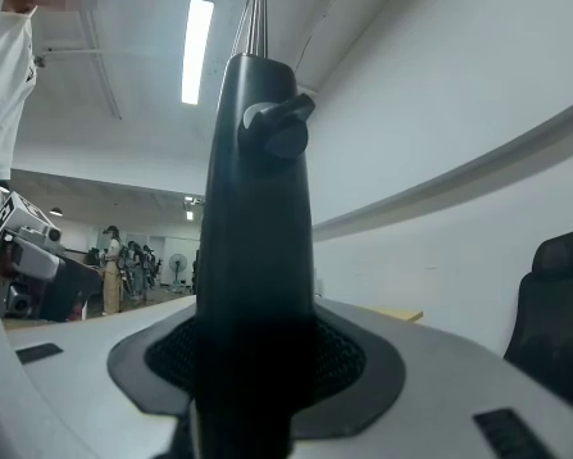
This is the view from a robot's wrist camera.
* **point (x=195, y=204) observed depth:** 498 cm
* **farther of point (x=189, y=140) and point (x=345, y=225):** Point (x=189, y=140)
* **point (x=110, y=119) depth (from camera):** 228 cm
